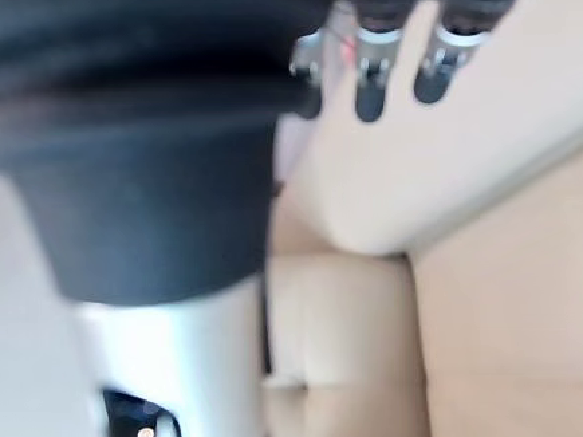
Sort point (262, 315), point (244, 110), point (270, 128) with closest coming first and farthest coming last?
point (244, 110) → point (270, 128) → point (262, 315)

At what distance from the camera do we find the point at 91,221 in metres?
0.084

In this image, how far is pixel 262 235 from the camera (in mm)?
105

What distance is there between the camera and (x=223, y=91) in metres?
0.064

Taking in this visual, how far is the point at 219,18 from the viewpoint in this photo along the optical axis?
0.199ft

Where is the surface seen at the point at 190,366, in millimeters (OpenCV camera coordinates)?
(-28, 42, 116)

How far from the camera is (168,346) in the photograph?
4.34 inches

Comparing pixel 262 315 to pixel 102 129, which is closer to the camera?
pixel 102 129

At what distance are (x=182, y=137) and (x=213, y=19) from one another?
2.0 centimetres

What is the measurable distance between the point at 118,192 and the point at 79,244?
19 millimetres

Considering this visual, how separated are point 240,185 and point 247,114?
2.6cm

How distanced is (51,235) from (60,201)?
0.044ft

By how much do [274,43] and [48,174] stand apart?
0.050 m

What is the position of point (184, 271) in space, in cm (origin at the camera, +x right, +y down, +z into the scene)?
(-2.5, 1.2, 9.5)

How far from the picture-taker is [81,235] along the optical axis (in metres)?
0.086

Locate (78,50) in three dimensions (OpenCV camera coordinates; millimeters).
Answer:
(-34, -27, 64)

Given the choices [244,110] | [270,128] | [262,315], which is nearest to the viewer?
[244,110]

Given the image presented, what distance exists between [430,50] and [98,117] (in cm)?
12.2

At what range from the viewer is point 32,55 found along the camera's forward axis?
66 millimetres

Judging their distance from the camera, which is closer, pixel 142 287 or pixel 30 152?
pixel 30 152

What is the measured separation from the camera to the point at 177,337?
10.8cm

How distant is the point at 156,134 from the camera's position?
0.226 ft

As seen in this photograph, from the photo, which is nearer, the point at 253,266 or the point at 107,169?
the point at 107,169
